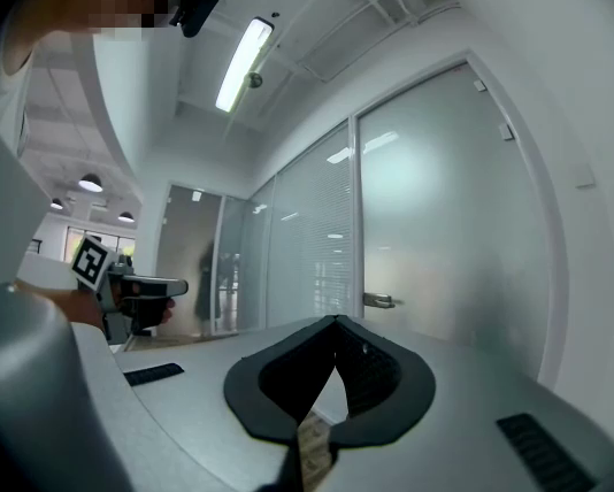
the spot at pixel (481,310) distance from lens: 443 mm
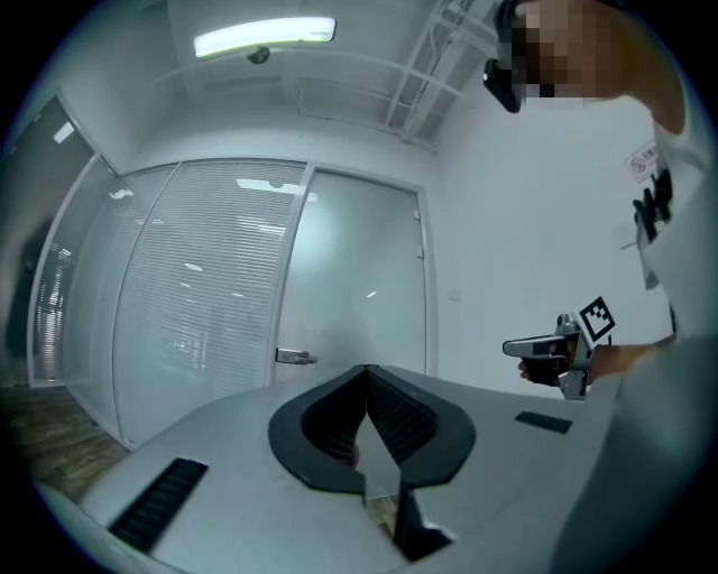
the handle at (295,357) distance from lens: 787 mm
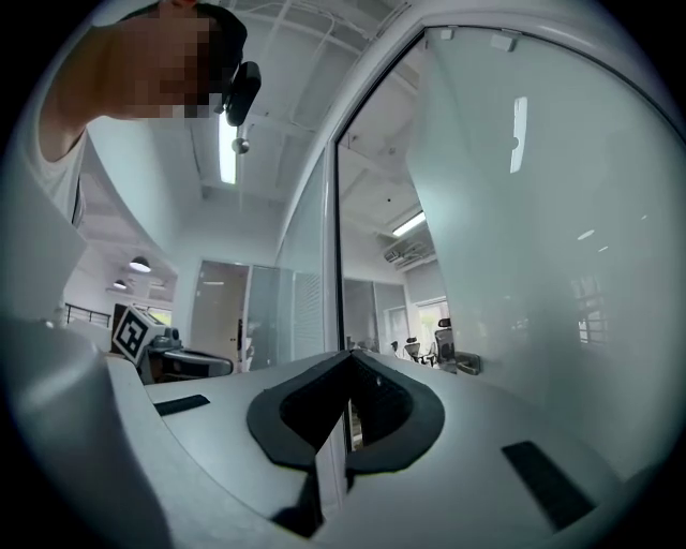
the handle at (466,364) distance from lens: 492 mm
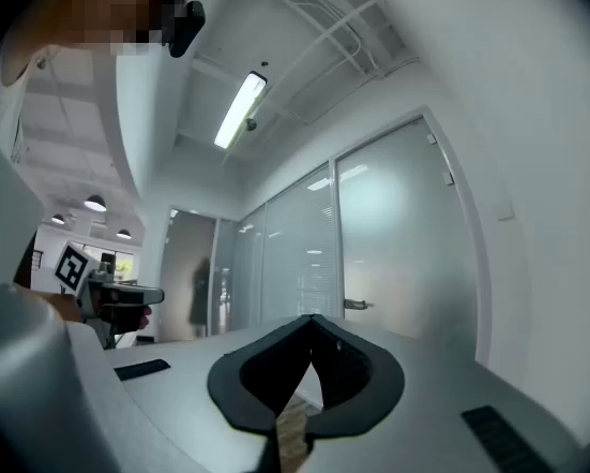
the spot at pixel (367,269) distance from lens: 1001 mm
